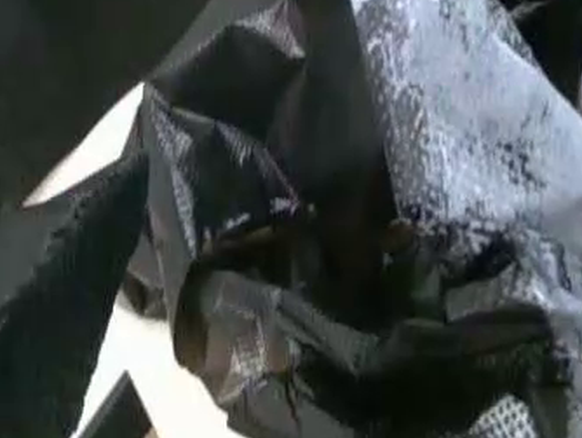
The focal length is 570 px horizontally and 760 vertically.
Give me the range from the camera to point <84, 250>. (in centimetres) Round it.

10

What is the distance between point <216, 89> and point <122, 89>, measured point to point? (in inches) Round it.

14

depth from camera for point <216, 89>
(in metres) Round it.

0.13

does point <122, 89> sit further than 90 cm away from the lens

No.

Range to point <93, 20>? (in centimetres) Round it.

42

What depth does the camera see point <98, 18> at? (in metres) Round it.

0.42

